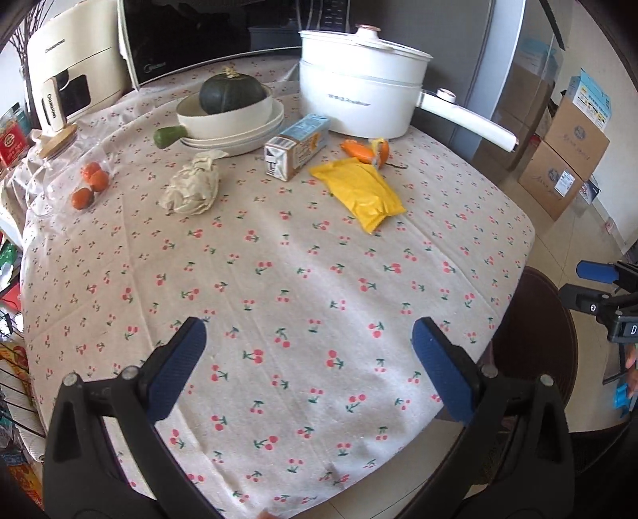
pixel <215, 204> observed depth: 0.279 m.
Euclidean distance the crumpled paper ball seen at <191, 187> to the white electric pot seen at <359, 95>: 0.267 m.
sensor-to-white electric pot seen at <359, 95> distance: 0.306 m.
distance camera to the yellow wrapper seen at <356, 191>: 0.265 m.
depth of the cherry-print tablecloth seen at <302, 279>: 0.227 m.
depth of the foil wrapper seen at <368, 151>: 0.319 m.
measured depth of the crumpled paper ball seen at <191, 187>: 0.240 m.
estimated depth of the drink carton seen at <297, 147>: 0.280 m.
